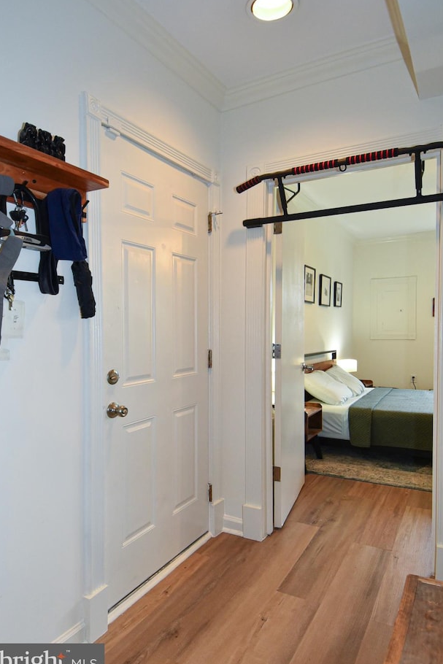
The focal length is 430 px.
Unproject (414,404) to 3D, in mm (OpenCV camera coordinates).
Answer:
(1914, 721, 4292)

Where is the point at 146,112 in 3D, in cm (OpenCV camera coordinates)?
(-36, -105, 206)

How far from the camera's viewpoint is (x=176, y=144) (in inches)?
89.7

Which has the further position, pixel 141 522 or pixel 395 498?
pixel 395 498

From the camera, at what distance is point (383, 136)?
7.29ft

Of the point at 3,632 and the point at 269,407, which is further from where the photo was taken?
the point at 269,407

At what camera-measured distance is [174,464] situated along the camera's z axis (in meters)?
2.28

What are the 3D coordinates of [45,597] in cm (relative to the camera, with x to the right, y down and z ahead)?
(-63, 95, 155)

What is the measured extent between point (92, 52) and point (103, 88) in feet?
0.43

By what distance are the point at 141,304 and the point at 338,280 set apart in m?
4.68

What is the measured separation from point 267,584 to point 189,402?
98 cm

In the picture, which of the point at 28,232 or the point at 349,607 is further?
the point at 349,607

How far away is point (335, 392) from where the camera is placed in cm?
435

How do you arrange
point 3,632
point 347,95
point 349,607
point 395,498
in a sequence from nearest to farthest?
1. point 3,632
2. point 349,607
3. point 347,95
4. point 395,498

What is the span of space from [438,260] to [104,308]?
1572 millimetres

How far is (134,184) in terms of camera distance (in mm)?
1998

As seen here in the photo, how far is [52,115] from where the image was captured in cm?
159

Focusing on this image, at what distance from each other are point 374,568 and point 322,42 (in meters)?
2.71

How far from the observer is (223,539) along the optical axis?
8.41 feet

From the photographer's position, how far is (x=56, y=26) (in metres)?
1.60

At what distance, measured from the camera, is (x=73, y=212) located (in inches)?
59.1

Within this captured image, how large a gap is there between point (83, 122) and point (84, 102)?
8 centimetres

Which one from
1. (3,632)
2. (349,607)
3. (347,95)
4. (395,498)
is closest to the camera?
(3,632)
